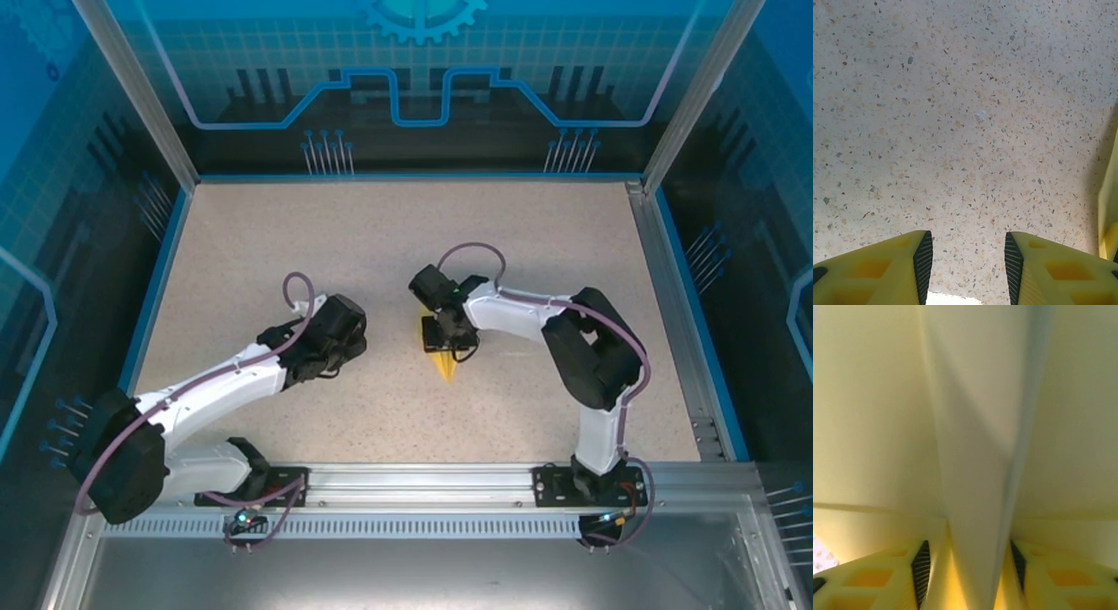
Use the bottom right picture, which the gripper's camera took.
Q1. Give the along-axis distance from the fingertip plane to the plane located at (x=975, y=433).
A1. 1.1cm

